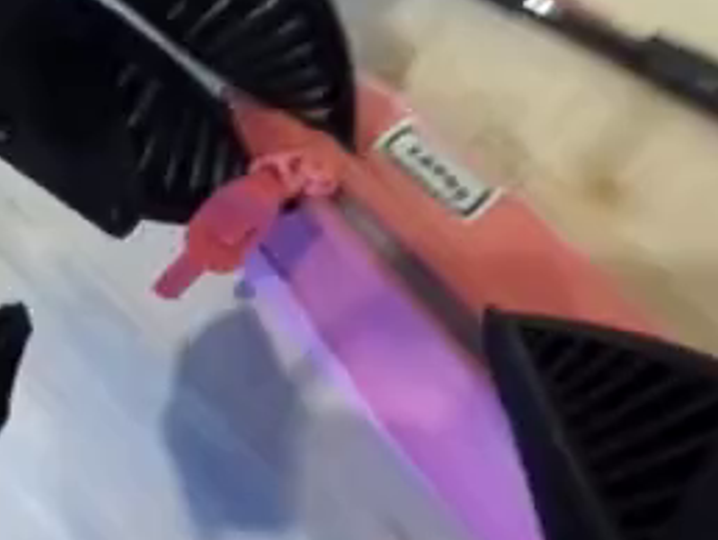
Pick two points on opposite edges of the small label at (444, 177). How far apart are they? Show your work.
True size ≈ 3.7 cm
Edges: (386, 131), (486, 211)
Size in the image = √((486 − 386)² + (211 − 131)²) = 128 px
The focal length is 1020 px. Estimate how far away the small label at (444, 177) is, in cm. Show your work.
Distance = focal length × true size ÷ size in the image = 1020 × 3.7 ÷ 128 = 29.5 cm
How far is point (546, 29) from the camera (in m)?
0.331
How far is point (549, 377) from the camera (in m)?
0.159
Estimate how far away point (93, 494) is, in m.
0.367
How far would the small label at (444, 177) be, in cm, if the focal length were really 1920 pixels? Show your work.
Distance = focal length × true size ÷ size in the image = 1920 × 3.7 ÷ 128 = 55.5 cm
